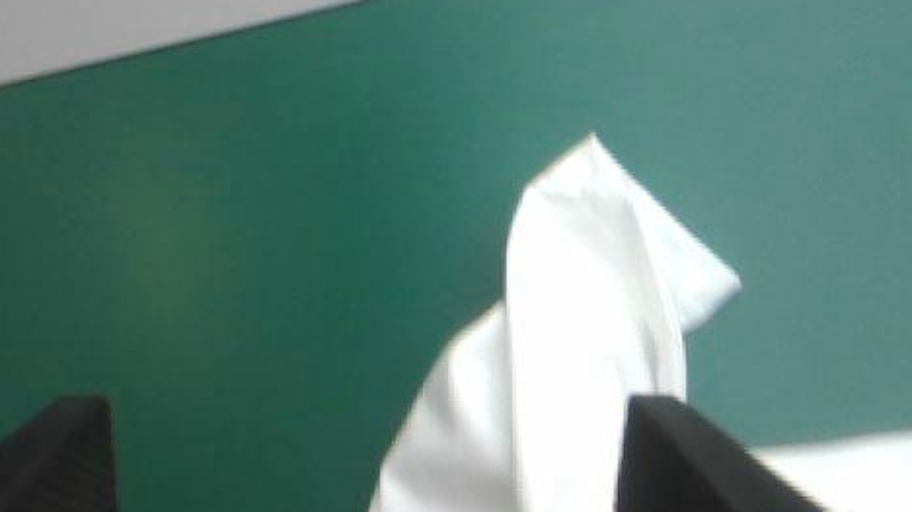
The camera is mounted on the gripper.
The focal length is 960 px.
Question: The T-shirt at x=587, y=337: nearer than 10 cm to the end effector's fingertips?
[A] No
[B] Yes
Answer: [A]

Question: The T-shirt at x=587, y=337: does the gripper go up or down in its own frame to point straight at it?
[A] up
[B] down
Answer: [B]

